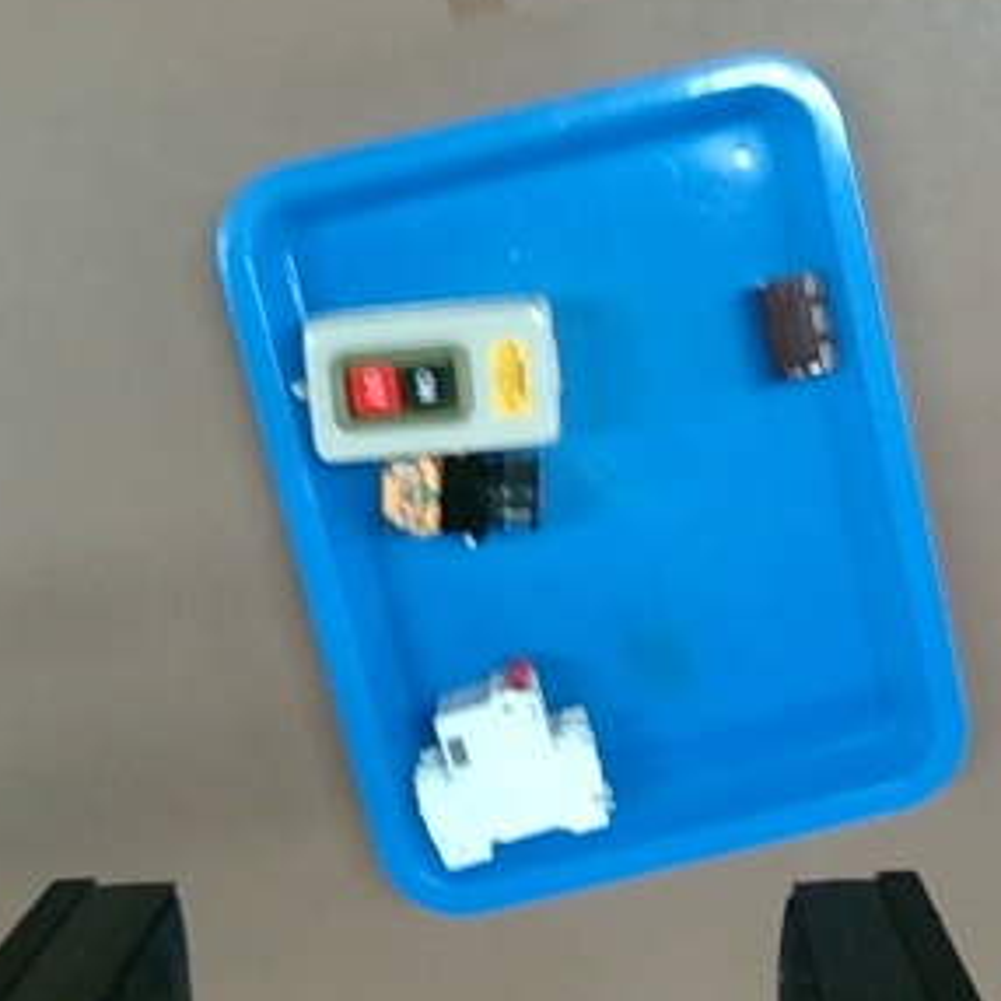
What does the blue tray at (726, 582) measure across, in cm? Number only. 26.2
